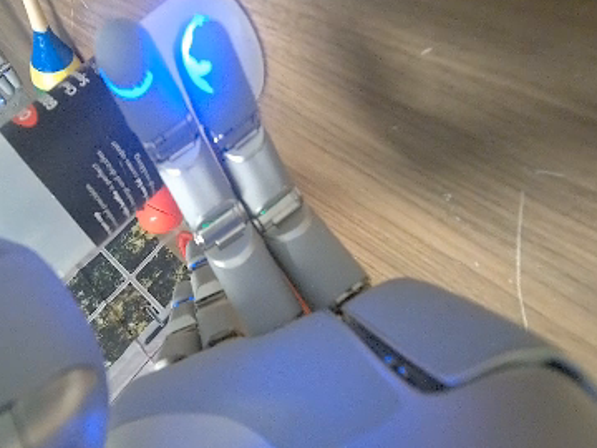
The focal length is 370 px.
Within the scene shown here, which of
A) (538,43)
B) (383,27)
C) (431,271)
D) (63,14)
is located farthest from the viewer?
(63,14)

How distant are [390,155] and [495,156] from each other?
0.133 ft

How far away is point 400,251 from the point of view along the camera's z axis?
0.706 ft

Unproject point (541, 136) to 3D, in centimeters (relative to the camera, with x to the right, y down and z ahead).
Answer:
(6.8, -2.2, 12.9)

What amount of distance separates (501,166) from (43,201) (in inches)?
6.45

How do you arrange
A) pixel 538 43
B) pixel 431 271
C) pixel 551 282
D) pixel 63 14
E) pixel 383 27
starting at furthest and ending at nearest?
pixel 63 14 → pixel 431 271 → pixel 551 282 → pixel 383 27 → pixel 538 43

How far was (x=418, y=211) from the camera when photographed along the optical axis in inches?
7.30

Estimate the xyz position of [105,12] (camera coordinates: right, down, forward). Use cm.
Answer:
(-15.1, -15.3, 27.7)

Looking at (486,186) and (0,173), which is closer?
(0,173)

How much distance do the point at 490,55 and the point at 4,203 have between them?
16.4 centimetres

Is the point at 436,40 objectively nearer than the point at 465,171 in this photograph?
Yes

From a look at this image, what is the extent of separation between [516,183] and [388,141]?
47mm

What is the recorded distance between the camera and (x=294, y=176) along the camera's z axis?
0.790 feet

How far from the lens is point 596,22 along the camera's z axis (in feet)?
0.346

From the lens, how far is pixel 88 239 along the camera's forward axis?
14.2 centimetres

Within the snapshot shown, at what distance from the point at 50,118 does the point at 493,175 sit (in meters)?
0.162

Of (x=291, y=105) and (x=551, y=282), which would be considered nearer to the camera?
(x=551, y=282)

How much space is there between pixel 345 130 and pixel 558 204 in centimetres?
8.1

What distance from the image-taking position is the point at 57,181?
0.129 m

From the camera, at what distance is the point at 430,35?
13.1 centimetres

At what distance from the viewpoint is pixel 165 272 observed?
0.735 meters

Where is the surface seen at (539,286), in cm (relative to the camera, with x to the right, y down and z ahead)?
(9.0, 2.3, 16.7)

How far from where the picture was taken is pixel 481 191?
156 millimetres
